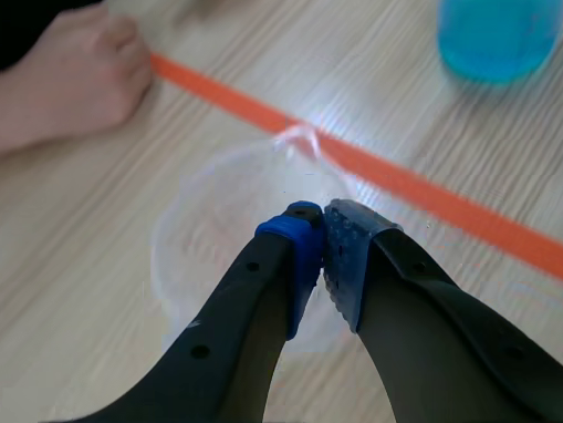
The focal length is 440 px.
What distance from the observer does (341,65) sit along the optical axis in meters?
0.333

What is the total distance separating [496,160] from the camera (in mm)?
262

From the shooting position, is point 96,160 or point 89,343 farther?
point 96,160

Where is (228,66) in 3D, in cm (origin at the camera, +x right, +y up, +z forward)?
(-4.5, 12.3, 36.8)

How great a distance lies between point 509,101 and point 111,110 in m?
0.293

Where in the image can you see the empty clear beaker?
(209, 243)

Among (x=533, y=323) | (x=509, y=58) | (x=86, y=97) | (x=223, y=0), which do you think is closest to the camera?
(x=533, y=323)

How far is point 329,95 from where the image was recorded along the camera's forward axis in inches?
12.69

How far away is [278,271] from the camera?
0.280 feet

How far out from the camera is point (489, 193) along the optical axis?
9.97 inches

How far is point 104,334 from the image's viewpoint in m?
0.282

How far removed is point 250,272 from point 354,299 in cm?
2.4

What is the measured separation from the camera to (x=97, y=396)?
26.3 centimetres

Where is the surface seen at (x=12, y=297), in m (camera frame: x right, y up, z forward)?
(-0.195, -0.062, 0.317)

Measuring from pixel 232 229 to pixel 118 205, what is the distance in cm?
12.9

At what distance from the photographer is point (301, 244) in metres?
0.099

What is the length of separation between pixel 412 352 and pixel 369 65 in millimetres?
286
